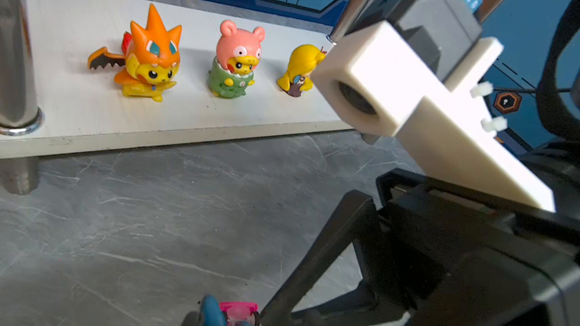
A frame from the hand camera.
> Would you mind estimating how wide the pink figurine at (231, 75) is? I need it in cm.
Approximately 3.6 centimetres
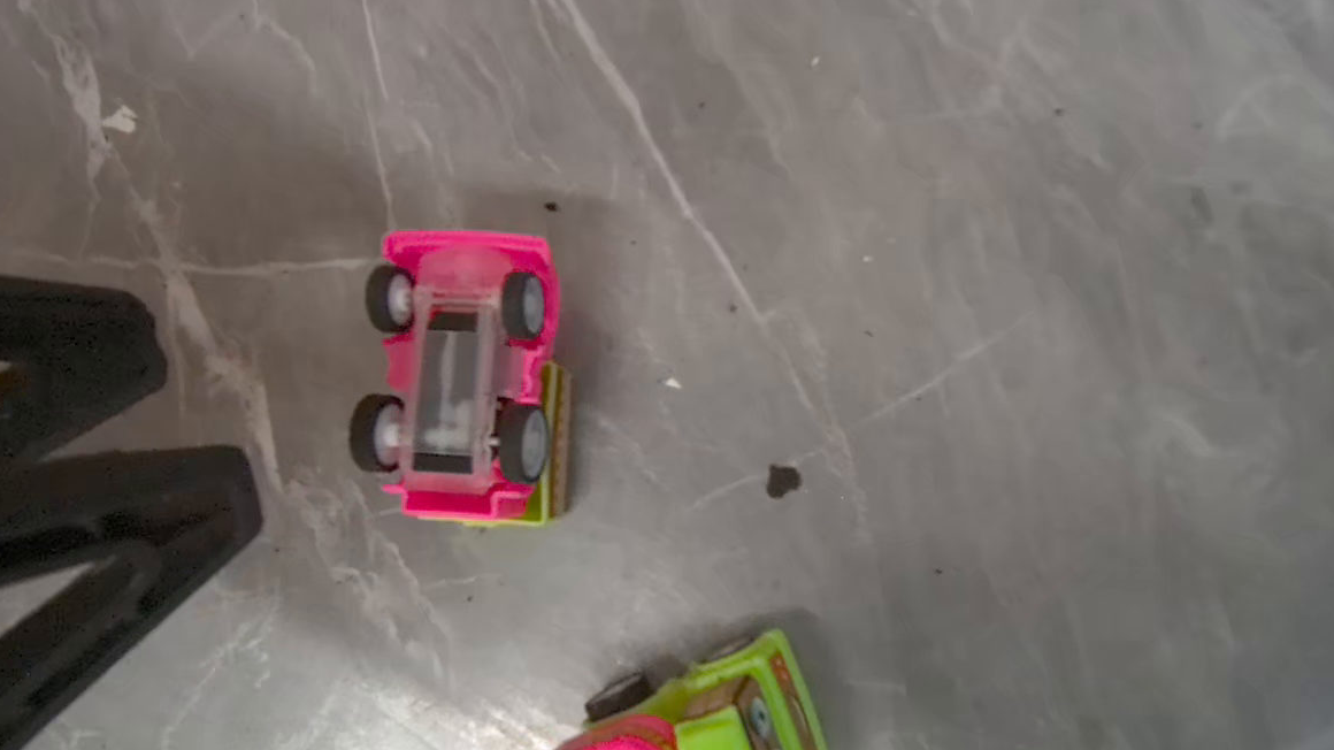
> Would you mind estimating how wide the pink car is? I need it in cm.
Approximately 2.8 centimetres
